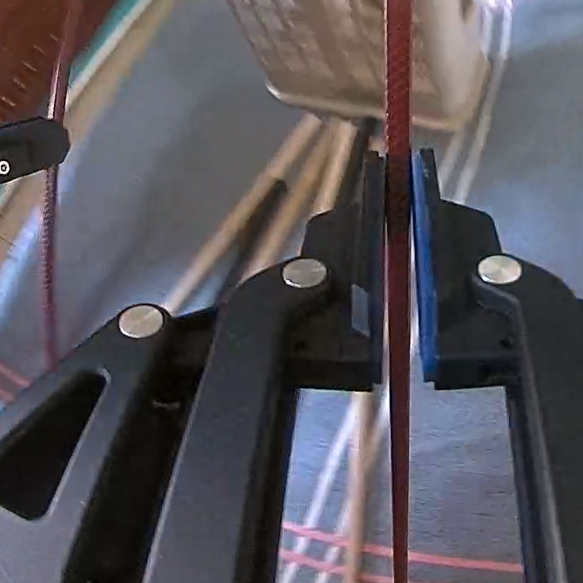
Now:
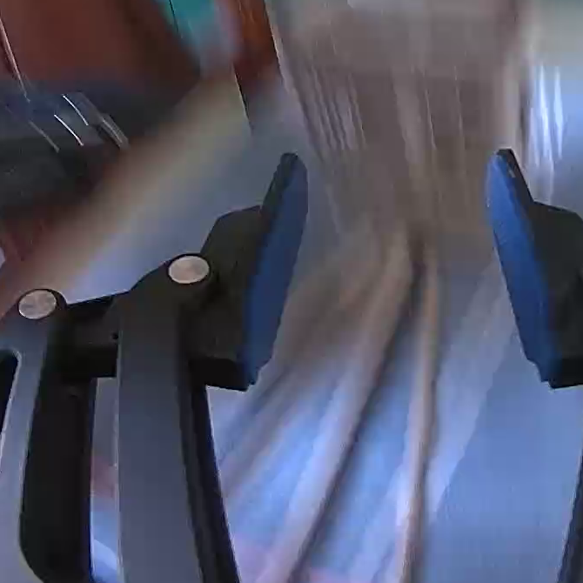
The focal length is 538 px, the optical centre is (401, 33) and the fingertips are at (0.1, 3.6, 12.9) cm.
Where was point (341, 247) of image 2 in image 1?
[288, 145]
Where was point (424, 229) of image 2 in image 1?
[368, 115]
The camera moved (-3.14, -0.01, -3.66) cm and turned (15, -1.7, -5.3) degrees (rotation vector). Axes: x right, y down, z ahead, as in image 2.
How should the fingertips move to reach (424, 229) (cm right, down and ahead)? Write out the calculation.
Same point in image 1: (368, 115)
Lens distortion: small
With the camera's turn undone = (368, 115) rotated by (-15, 1.7, 5.3) degrees = (367, 265)
Disparity in x = 367 - 424 = -57 px
Pixels from centre = 367 - 401 = -34 px
Depth = (focal length * move right - pixels from centre * move ahead) / disparity = (538 * (-3.14) - (-34) * (-3.66)) / (-57) = (-1689.32 - 124.44) / (-57) = -1813.76 / (-57) = 31.8 cm
Right of the camera ≈ 1.4 cm
Down from the camera ≈ 12.2 cm
Offset = (right, down, depth) - fingertips = (1.4, 12.2, 31.8) - (0.1, 3.6, 12.9) = (1.3, 8.6, 18.9) cm
Would closing now pinch that exact spot? no
